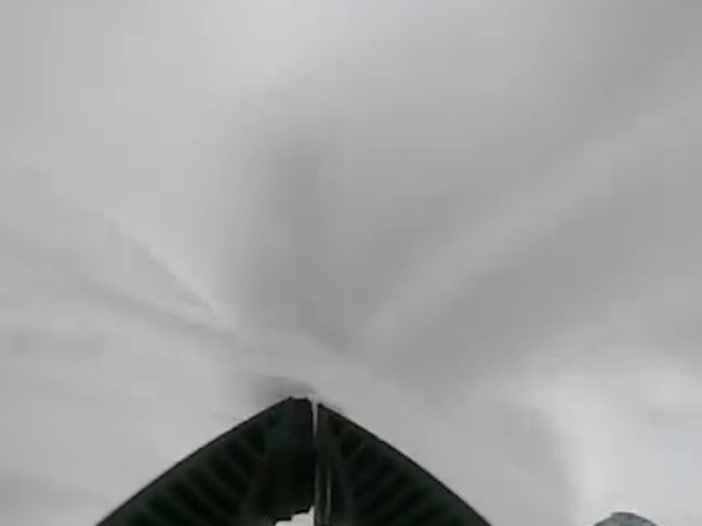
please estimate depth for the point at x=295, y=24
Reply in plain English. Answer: The camera is separated from the point at x=295, y=24 by 98 millimetres.
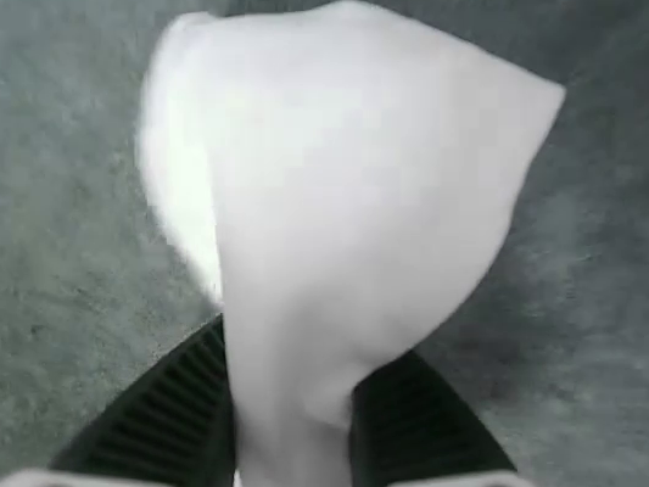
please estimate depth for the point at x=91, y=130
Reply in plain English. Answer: The camera is separated from the point at x=91, y=130 by 230 millimetres.
